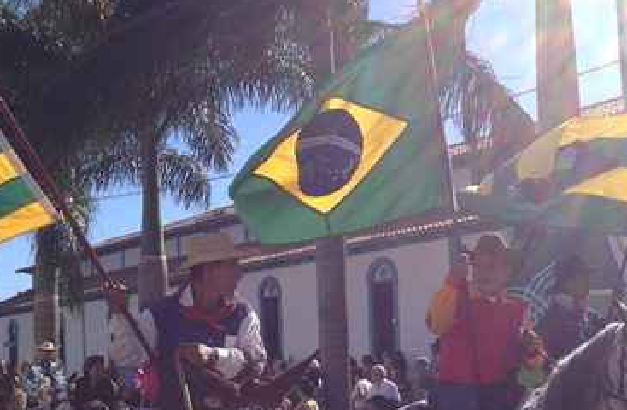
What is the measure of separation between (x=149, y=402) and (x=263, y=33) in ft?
27.9

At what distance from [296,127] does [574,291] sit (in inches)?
104

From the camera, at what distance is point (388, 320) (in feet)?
92.8

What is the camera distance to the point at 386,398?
8256mm

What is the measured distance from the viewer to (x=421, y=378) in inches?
621

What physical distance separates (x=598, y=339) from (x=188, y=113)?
38.6 ft

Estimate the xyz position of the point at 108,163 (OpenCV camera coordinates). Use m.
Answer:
(-4.55, -0.92, 21.61)

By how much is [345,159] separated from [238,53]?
683cm

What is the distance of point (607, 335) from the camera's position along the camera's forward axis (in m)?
5.28

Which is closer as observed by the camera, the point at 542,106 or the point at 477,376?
the point at 477,376

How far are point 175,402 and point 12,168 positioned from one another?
2.21 m

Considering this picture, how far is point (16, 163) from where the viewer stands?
6.30m

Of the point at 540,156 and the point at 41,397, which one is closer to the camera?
the point at 540,156

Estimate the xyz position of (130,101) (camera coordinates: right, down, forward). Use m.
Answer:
(-2.70, -1.53, 14.45)

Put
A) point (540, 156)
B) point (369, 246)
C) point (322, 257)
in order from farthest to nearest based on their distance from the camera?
point (369, 246) > point (322, 257) > point (540, 156)

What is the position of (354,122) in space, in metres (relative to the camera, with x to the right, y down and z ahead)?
(0.34, -0.69, 7.93)

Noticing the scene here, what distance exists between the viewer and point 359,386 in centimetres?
1594

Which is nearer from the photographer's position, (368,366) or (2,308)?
(368,366)

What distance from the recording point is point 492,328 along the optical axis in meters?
6.21

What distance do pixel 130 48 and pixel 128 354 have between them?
9.33 metres

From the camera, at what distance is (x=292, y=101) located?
1691 centimetres

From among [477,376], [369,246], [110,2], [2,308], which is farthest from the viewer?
[2,308]

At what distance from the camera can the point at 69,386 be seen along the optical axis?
13425 mm
